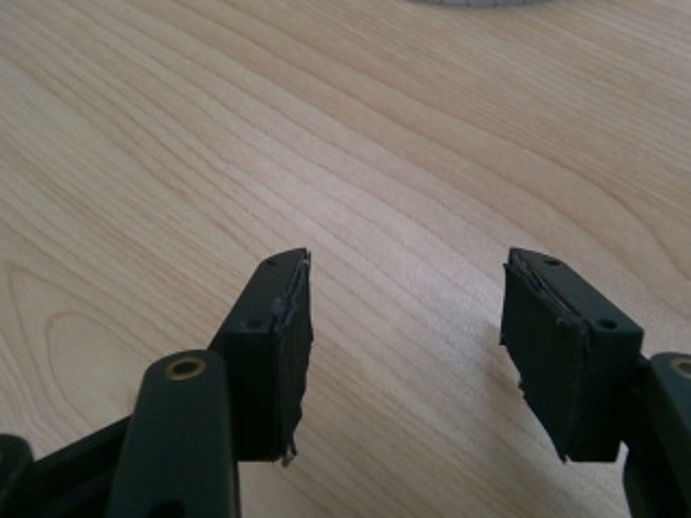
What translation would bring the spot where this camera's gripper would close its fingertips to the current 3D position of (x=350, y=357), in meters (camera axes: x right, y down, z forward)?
(-0.013, 0.021, 0.019)

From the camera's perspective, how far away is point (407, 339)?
0.425 feet

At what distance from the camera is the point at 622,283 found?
0.405ft

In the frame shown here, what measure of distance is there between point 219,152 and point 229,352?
0.113m

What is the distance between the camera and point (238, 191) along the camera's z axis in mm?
161

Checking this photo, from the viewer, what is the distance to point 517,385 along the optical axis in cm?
11.9

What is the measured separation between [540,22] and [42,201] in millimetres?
192

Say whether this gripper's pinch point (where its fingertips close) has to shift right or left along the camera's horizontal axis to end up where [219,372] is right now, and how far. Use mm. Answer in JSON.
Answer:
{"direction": "left", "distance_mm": 32}

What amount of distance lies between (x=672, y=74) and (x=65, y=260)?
0.689 ft

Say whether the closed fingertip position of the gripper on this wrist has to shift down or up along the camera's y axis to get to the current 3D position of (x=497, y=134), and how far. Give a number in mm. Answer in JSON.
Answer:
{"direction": "up", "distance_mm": 47}

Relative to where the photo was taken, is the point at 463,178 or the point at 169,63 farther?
the point at 169,63

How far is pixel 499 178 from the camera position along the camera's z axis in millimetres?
143

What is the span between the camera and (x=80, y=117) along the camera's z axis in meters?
0.190

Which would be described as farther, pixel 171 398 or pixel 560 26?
pixel 560 26

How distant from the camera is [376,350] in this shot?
13.0cm

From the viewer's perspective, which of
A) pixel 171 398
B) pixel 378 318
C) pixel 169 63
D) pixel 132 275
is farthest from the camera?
pixel 169 63

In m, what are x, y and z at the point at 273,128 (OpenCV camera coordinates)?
(-0.025, -0.046, 0.168)

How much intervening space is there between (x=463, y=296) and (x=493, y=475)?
46mm

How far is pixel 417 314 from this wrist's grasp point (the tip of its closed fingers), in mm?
23

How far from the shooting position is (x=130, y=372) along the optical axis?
14.3 centimetres

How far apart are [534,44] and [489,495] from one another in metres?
0.145

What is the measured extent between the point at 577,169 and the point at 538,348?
8.0cm

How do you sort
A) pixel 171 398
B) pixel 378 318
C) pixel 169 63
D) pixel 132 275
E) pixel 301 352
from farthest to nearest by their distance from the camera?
pixel 169 63 > pixel 132 275 > pixel 378 318 > pixel 301 352 > pixel 171 398

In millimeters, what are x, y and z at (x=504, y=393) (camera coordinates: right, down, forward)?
(41, 35, 119)

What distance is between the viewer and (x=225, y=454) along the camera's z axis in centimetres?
5.4

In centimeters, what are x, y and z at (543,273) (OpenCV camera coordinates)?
(3.7, 0.3, 8.7)
